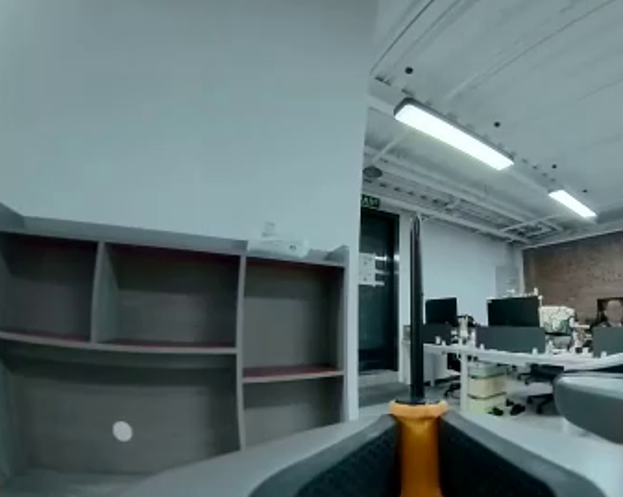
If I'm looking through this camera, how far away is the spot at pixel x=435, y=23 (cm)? 140.4 centimetres
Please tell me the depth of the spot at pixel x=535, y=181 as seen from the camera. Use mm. 2521 millimetres
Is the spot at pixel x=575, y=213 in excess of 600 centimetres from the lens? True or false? false
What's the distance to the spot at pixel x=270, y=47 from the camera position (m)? 0.922 metres
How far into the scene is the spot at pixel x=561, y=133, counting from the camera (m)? 1.903 metres
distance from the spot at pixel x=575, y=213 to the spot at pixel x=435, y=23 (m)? 3.961 metres
